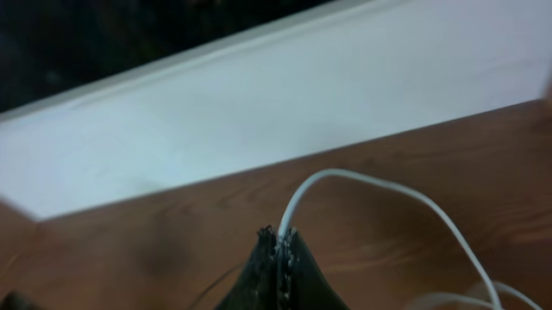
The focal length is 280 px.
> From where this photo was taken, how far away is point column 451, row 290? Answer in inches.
19.6 inches
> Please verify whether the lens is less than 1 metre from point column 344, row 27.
Yes
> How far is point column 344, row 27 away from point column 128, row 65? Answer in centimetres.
53.8 centimetres
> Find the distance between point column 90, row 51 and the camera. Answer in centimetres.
69.3 centimetres
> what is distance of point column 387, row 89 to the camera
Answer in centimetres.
68.4 centimetres
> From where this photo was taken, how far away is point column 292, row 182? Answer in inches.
30.4 inches
